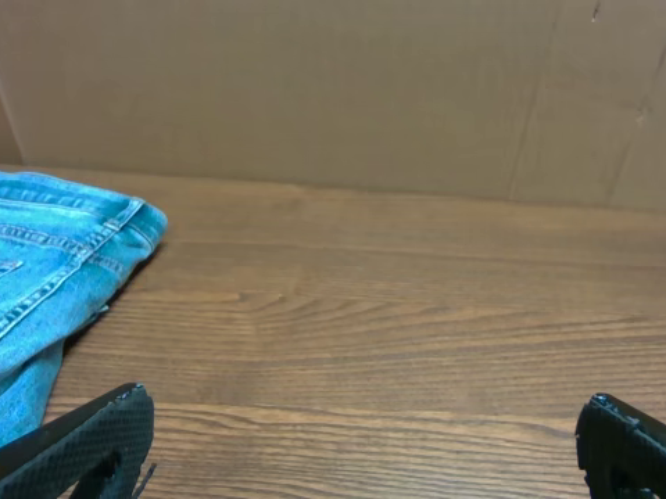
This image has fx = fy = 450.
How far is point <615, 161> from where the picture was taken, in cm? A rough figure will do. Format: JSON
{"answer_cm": 57}
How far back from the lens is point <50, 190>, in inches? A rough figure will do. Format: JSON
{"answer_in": 18}
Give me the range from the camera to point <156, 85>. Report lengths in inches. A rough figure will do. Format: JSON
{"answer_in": 22}
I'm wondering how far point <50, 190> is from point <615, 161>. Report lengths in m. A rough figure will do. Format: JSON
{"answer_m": 0.66}
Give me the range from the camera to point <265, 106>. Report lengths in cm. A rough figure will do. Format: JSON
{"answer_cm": 57}
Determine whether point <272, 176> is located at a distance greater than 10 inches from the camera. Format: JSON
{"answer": true}
